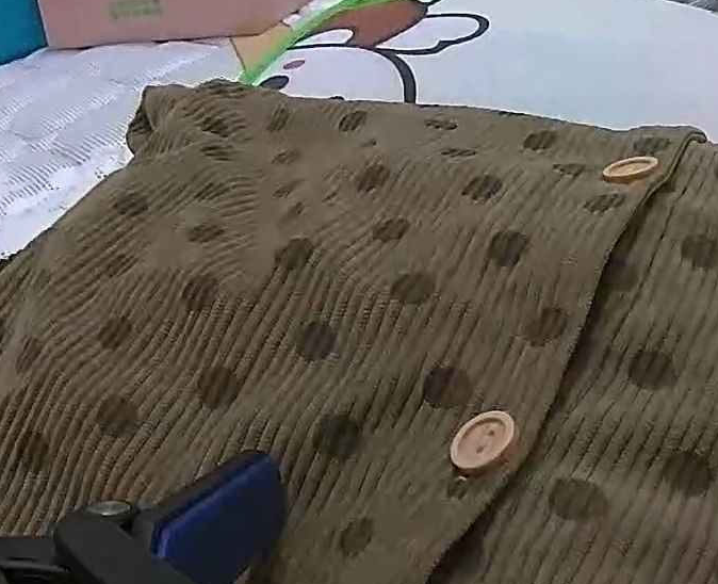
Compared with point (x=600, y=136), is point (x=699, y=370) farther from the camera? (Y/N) N
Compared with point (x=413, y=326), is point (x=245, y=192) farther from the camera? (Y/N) Y
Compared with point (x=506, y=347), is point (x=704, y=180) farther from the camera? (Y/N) Y
